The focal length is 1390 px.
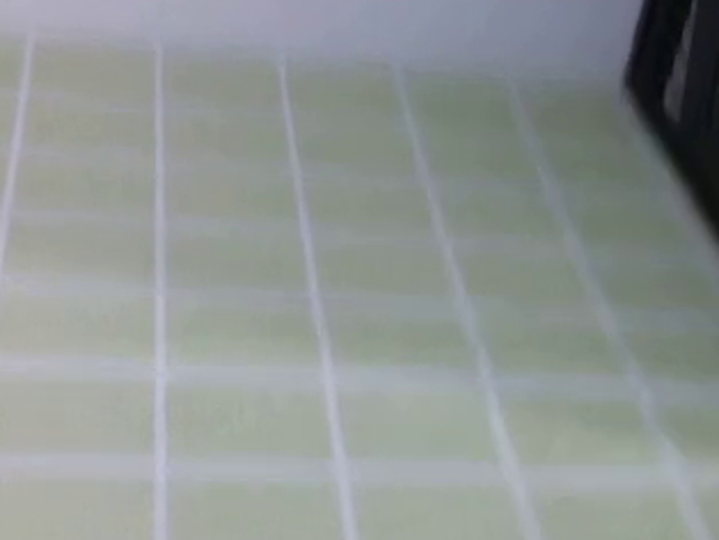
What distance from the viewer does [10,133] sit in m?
0.53

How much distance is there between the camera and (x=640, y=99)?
0.63 m

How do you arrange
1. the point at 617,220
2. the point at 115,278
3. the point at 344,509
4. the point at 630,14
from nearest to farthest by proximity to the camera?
the point at 344,509 < the point at 115,278 < the point at 617,220 < the point at 630,14

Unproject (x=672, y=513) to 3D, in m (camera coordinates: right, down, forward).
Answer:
(0.090, 0.070, 0.395)

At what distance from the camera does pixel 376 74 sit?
616mm

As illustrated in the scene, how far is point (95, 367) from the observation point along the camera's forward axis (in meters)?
0.42

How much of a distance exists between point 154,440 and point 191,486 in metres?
0.02

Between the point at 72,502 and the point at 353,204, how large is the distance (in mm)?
188

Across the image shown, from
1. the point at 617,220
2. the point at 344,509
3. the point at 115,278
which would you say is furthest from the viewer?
the point at 617,220

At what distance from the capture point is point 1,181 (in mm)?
497

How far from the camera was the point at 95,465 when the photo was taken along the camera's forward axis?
0.38 m

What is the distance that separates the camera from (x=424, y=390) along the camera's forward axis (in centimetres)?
42.9

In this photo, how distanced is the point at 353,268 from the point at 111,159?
0.10 meters

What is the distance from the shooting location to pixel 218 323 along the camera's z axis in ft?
1.46

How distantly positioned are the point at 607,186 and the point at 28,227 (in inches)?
8.96

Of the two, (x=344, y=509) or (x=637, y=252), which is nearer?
(x=344, y=509)

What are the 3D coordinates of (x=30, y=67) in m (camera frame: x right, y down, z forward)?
(-0.129, -0.079, 0.571)

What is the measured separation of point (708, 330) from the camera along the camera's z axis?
1.577 ft

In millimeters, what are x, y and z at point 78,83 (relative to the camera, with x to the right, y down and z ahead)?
(-110, -73, 566)

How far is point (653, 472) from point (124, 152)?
23.4 cm

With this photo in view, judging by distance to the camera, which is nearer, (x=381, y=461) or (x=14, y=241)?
(x=381, y=461)

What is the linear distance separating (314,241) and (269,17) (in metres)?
0.15

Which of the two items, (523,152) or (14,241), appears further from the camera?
(523,152)
